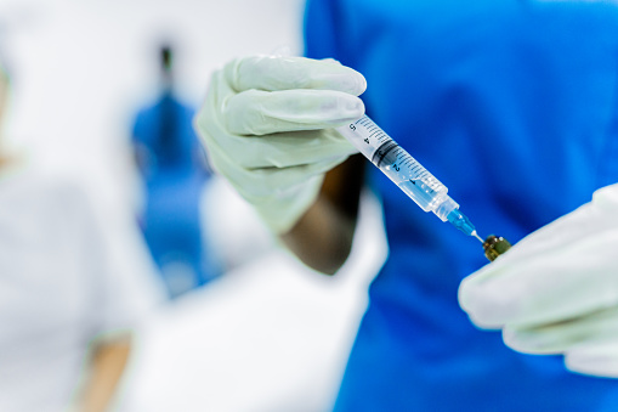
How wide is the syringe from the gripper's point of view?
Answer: Close to 1.5 cm.
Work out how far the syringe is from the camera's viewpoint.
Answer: Roughly 35.7 cm from the viewpoint.
